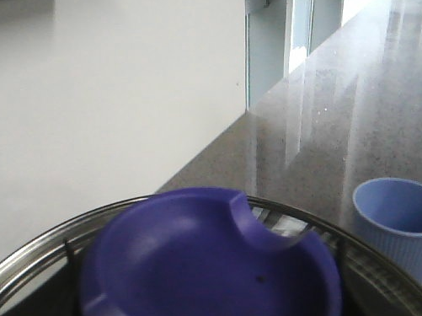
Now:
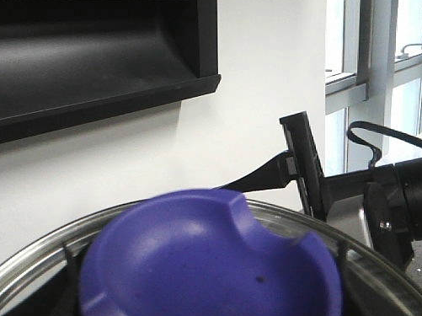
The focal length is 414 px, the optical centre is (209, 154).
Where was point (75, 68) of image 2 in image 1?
out of view
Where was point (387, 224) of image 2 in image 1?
out of view
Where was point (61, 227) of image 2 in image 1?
moved
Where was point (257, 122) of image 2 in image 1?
[168, 17]
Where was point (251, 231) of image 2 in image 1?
moved
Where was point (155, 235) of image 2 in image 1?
moved
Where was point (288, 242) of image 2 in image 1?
on the gripper
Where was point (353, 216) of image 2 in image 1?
out of view
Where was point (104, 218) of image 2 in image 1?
moved
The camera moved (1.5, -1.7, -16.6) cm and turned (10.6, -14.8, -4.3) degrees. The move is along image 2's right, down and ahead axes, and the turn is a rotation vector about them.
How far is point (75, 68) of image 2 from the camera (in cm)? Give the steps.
In image 1: out of view, so can't triangulate
Depth ≈ 42.6 cm
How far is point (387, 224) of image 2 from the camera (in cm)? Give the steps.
In image 1: out of view, so can't triangulate
Depth ≈ 23.4 cm
